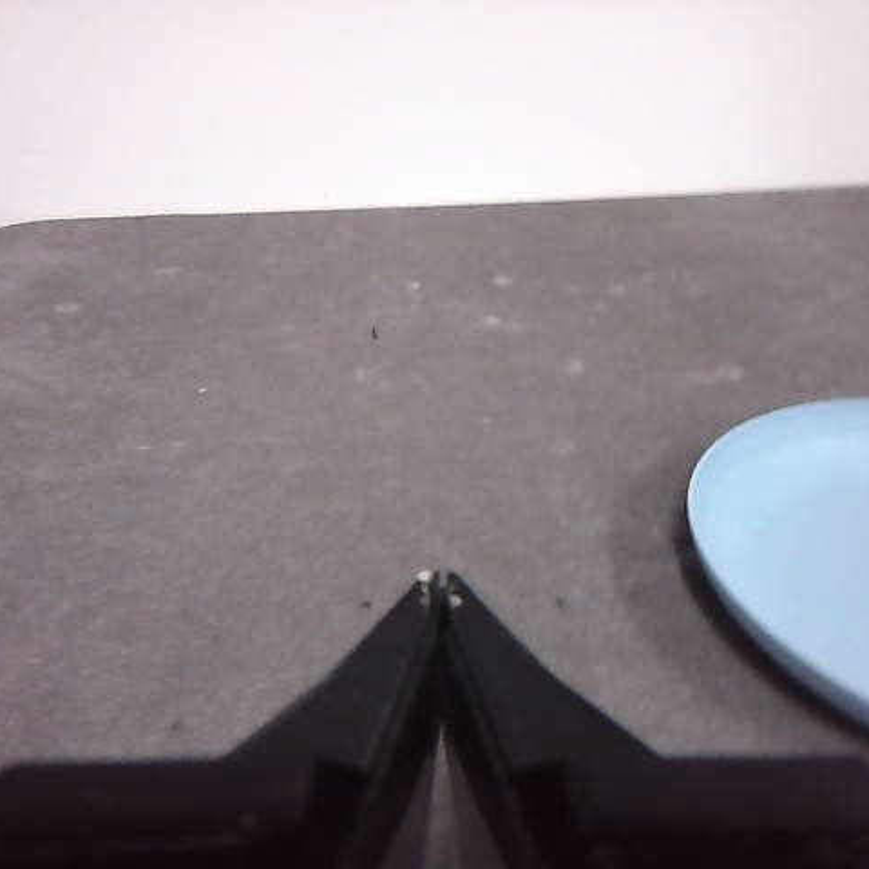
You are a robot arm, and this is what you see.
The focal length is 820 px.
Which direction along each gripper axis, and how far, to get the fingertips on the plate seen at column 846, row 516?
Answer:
16.8cm to the right / 7.9cm down / 19.3cm forward
